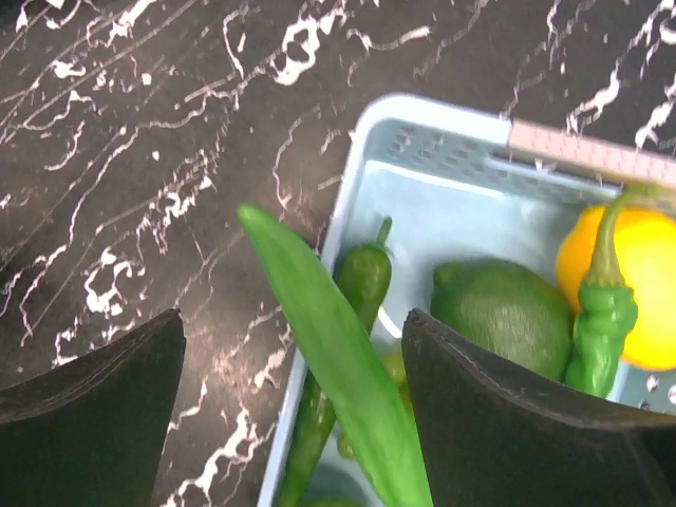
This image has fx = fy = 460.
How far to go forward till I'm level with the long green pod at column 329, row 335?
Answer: 0.015 meters
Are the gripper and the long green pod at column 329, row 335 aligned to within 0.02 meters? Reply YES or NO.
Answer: NO
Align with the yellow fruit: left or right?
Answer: Right
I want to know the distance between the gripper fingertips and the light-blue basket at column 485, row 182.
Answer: 0.173 meters
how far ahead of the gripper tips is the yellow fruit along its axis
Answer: 0.053 meters
